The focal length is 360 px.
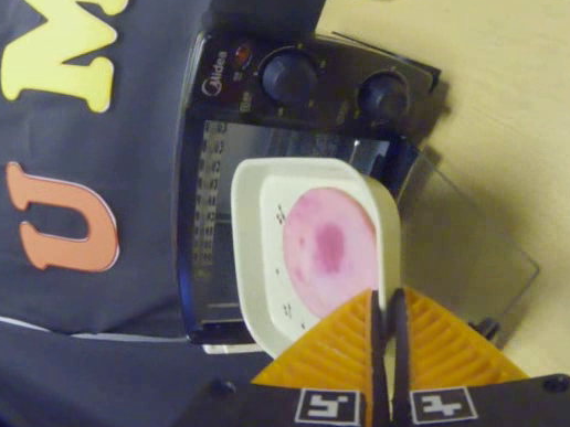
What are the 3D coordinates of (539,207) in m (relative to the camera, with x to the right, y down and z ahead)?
(0.160, 0.002, 0.184)

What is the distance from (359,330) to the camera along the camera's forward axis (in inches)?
4.56

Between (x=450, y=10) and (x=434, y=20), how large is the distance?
22mm

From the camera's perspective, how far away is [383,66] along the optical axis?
21.5cm

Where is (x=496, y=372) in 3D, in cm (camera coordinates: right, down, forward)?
(5.3, 5.5, 7.7)

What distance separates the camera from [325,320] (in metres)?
0.126

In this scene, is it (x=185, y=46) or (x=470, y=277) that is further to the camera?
(x=185, y=46)

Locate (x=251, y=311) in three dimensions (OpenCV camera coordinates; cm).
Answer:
(-2.8, 8.2, 25.2)

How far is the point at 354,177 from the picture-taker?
144 millimetres

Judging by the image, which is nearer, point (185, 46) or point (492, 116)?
point (492, 116)

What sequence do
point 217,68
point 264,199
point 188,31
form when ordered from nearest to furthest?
point 217,68
point 264,199
point 188,31

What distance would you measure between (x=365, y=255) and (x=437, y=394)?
0.087 m

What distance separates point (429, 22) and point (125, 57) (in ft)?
1.813

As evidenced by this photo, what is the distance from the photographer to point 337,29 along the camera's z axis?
17.29 inches

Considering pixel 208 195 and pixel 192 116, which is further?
pixel 208 195

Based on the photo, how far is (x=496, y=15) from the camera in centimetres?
19.2

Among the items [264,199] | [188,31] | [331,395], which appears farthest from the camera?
[188,31]

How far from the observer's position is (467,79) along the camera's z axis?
0.232 meters

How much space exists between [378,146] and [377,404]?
237 millimetres

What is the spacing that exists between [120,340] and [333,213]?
39.05 inches

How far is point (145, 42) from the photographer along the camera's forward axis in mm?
559

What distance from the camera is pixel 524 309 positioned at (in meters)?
0.197

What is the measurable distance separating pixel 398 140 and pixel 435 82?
70 mm
